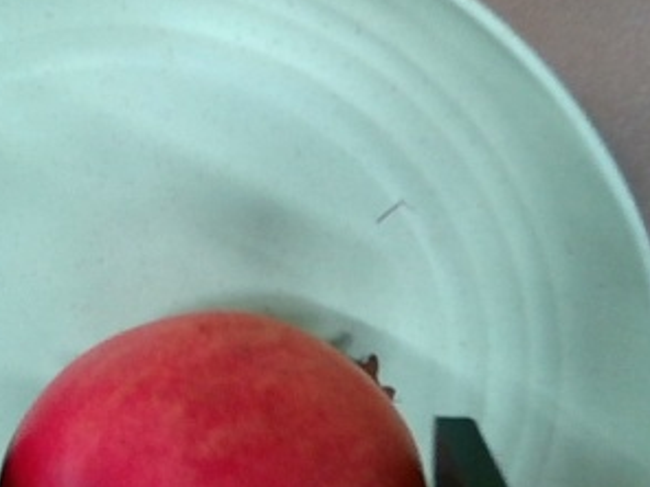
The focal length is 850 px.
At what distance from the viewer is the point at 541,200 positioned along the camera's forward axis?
17.2cm

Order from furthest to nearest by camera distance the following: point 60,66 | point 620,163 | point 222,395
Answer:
point 620,163 → point 60,66 → point 222,395

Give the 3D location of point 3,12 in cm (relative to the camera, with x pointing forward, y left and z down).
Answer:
(16.0, 6.3, -4.5)

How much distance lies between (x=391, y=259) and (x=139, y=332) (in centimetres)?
5.7

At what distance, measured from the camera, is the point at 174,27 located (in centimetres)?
16.3

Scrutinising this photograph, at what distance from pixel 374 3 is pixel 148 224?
0.216 ft

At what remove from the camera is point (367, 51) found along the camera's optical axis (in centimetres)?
16.3

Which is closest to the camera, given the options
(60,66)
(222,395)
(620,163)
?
(222,395)

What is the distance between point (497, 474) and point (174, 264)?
0.080 m

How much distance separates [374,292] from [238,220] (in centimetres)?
3.3

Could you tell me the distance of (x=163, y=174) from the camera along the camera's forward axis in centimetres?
17.5

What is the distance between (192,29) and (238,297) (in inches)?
2.32

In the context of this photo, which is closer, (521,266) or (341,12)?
(341,12)

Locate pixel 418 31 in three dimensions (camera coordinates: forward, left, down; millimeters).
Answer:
(159, -18, -40)

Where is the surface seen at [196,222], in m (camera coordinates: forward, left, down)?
(0.179, 0.027, -0.005)

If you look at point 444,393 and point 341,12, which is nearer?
point 341,12

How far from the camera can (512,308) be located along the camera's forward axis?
0.184 m

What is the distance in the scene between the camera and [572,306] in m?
0.180

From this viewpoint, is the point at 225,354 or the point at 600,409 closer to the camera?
the point at 225,354

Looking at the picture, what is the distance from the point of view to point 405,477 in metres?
0.149

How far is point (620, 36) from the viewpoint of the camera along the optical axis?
0.176m

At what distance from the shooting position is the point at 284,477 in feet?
0.446

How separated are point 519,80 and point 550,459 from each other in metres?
0.085
